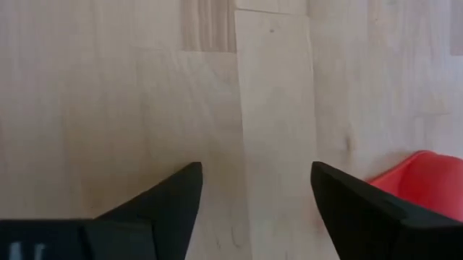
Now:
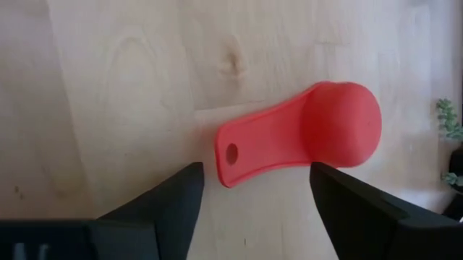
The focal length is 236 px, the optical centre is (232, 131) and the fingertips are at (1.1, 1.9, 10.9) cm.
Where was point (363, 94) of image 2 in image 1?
[460, 166]
